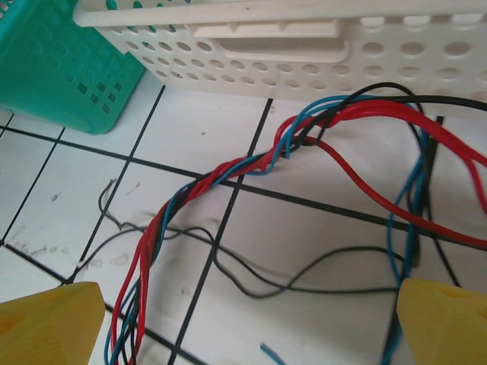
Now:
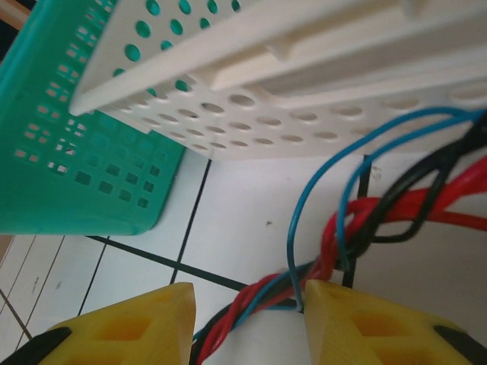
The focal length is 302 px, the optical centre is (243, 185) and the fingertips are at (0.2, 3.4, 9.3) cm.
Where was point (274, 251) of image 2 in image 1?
[205, 151]
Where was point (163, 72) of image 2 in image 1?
[168, 20]
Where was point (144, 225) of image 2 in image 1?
[101, 127]
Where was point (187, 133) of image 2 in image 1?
[156, 60]
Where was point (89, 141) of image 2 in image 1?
[77, 47]
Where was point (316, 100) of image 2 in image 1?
[245, 57]
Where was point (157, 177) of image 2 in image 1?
[118, 91]
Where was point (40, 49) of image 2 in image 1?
out of view
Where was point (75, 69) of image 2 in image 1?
out of view
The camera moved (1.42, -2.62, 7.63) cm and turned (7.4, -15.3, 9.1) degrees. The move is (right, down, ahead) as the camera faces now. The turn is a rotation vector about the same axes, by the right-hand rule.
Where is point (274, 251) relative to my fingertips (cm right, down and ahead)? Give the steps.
Match in image 1: (205, 151)
Lens distortion: small
Corrected for the turn = (205, 151) rotated by (-7.4, 15.3, -9.1) degrees = (284, 190)
Parallax in y = 190 - 251 = -61 px
Pixels from centre = 190 - 185 = 5 px
Depth = (focal length × move down - pixels from centre × move ahead) / parallax = (302 × (-2.62) - 5 × 7.63) / (-61) = (-791.24 - 38.15) / (-61) = -829.39 / (-61) = 13.6 cm
Right of the camera = (x - centre x) × depth / focal length = (274 - 243) × 13.6 / 302 = 1.4 cm
Down from the camera = (y - centre y) × depth / focal length = (251 - 185) × 13.6 / 302 = 3.0 cm
Offset = (right, down, depth) - fingertips = (1.4, 3.0, 13.6) - (0.2, 3.4, 9.3) = (1.2, -0.4, 4.3) cm
Would closing now pinch that exact spot? no
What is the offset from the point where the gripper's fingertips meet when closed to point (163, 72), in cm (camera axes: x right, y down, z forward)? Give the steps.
Match in image 1: (168, 20)
Lens distortion: small
Corrected for the turn = (168, 20) rotated by (-7.4, 15.3, -9.1) degrees = (232, 79)
Parallax in x = 232 - 163 = 69 px
Pixels from centre = 232 - 243 = -11 px
Depth = (focal length × move right - pixels from centre × move ahead) / parallax = (302 × 1.42 - (-11) × 7.63) / 69 = (428.84 - (-83.93)) / 69 = 512.77 / 69 = 7.4 cm
Right of the camera = (x - centre x) × depth / focal length = (163 - 243) × 7.4 / 302 = -2.0 cm
Down from the camera = (y - centre y) × depth / focal length = (72 - 185) × 7.4 / 302 = -2.8 cm
Offset = (right, down, depth) - fingertips = (-2.0, -2.8, 7.4) - (0.2, 3.4, 9.3) = (-2.2, -6.2, -1.9) cm
Would closing now pinch that exact spot? no
